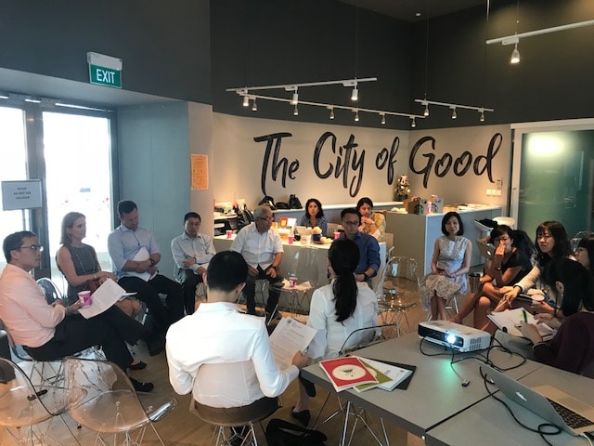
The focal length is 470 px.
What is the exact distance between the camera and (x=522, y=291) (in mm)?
4039

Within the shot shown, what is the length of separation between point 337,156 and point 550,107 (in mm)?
3844

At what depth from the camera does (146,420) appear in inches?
89.7

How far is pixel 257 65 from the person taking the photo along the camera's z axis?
23.8 ft

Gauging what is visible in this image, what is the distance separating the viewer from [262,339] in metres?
2.02

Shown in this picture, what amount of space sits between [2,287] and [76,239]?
1.11 m

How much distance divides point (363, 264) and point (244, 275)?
250 centimetres

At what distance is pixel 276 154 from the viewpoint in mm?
7816

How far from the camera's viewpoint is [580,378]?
207 centimetres

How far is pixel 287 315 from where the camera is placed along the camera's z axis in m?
5.48

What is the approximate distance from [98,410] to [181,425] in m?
0.84

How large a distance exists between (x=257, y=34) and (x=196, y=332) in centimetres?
620

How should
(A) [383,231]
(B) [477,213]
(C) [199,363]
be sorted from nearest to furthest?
(C) [199,363] < (A) [383,231] < (B) [477,213]

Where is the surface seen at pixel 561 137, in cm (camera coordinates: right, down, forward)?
(469, -152, 824)

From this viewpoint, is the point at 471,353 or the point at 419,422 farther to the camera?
the point at 471,353

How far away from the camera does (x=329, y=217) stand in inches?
340

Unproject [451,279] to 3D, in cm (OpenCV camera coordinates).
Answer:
(156, 57, 471)

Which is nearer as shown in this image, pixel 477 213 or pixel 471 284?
pixel 471 284

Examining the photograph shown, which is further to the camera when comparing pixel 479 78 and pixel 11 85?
pixel 479 78

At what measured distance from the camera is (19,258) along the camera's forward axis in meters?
3.10

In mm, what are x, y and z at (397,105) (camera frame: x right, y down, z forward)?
(2124, -2476, 9820)

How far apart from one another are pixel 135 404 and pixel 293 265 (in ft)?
10.1

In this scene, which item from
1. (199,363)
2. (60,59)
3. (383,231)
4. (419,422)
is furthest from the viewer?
(383,231)
